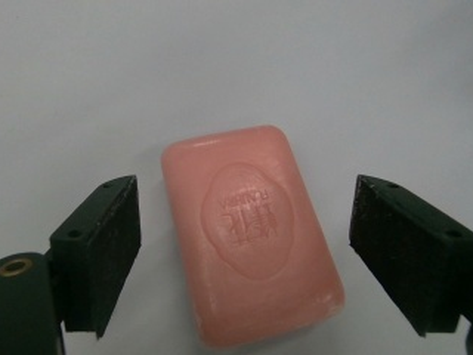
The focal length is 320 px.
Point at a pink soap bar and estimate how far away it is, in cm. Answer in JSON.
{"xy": [265, 284], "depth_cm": 10.7}
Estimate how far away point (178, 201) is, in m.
0.12
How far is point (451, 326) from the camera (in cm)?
7.0
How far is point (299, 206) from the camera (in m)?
0.12
